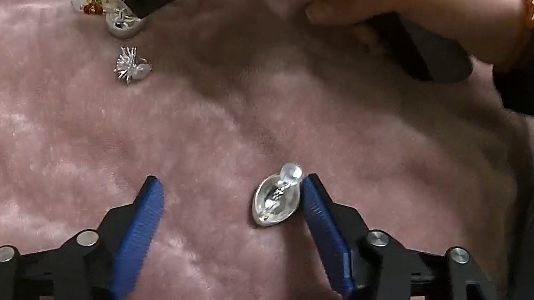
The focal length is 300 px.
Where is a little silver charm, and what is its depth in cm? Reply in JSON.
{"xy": [278, 196], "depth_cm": 11.3}
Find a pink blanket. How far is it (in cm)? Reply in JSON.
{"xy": [29, 137], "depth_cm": 11.4}
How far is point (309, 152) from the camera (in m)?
0.127
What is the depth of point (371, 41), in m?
0.144
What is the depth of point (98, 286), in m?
0.059
